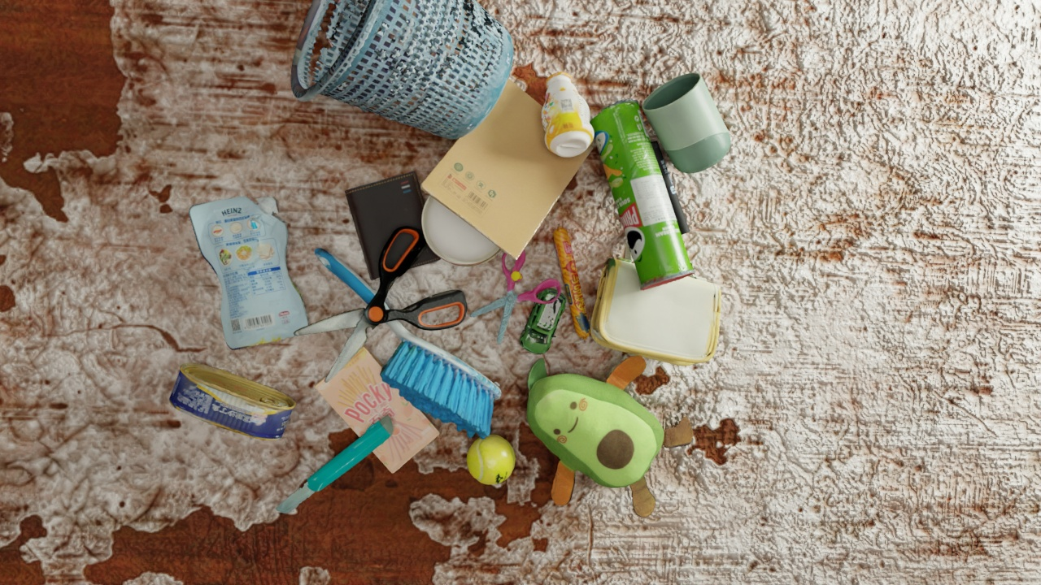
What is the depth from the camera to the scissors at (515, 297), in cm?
98.5
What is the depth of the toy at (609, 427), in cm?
99.3
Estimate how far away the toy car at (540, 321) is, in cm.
99.9
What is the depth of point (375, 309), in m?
0.925
